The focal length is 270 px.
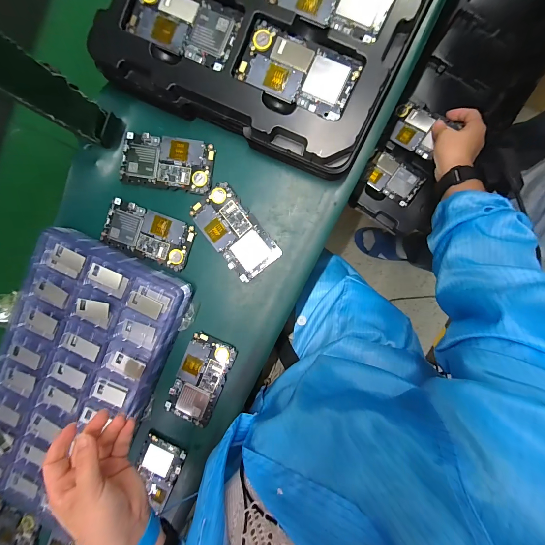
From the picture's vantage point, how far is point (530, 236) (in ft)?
1.028

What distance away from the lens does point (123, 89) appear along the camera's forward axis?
1.143 ft

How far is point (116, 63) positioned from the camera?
12.28 inches

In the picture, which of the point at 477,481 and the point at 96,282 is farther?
the point at 96,282

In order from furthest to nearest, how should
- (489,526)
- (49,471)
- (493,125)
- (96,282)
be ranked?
(493,125), (96,282), (49,471), (489,526)

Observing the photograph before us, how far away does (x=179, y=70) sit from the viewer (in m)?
0.308

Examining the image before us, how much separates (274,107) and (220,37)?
99 millimetres

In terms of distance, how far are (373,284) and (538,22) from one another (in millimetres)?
795

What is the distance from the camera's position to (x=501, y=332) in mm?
225

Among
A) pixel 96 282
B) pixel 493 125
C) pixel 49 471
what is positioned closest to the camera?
pixel 49 471

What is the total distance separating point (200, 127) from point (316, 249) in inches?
8.69

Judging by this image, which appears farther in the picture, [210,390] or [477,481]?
[210,390]

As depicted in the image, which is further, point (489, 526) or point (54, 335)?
point (54, 335)

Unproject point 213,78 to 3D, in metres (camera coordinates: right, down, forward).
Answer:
(-0.067, -0.218, 0.307)

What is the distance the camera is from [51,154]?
0.428m

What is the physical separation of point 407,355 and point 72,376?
1.510ft

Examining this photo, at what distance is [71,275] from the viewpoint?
1.188ft

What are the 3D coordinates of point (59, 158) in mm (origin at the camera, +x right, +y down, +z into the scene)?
(-340, -183, 437)

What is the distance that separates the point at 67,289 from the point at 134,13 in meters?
0.343

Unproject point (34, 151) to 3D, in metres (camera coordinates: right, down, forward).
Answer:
(-0.361, -0.184, 0.415)

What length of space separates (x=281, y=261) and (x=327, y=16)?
27.0cm

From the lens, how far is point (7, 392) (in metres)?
0.381

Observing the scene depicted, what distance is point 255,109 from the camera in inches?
11.96
